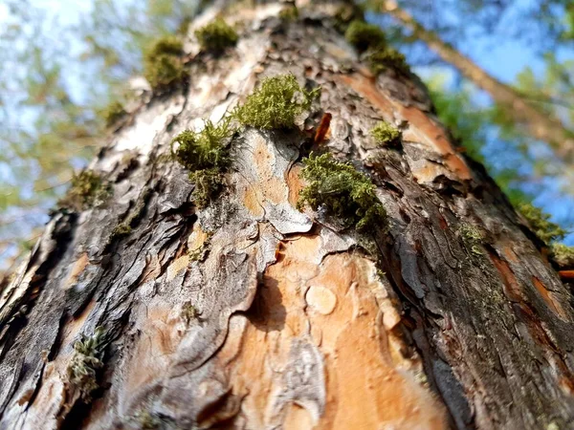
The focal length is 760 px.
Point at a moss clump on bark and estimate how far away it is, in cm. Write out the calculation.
Pixel: (341, 192)
Edges: (303, 163), (385, 222)
Apparent size = sqrt((385 - 303)^2 + (222 - 163)^2) = 101 px
Real size ≈ 4.0 cm
Depth = focal length * real size / apparent size = 760 * 4.0 / 101 = 30.1 cm
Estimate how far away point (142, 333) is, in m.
0.279
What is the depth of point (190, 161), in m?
0.336
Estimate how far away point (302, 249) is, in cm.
29.4
